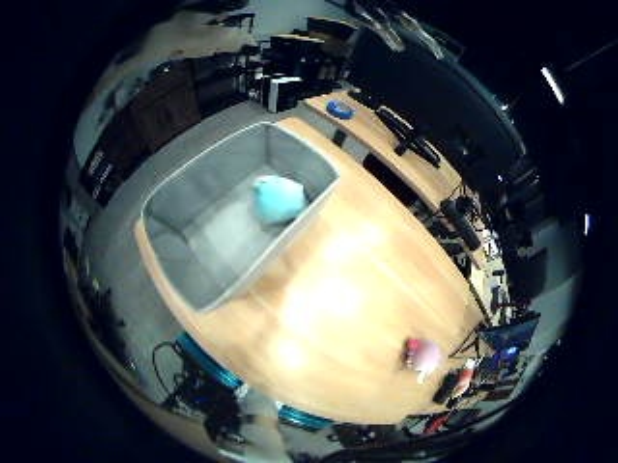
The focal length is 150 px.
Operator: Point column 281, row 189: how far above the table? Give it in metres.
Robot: 0.104 m
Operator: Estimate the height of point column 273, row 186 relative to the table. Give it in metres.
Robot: 0.105 m
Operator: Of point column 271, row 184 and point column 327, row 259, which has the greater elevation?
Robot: point column 271, row 184
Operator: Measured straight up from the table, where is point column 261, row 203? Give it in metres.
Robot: 0.090 m
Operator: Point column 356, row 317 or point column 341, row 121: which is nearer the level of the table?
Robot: point column 356, row 317
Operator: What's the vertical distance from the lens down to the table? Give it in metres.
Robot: 0.370 m
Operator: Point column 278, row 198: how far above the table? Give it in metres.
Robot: 0.100 m
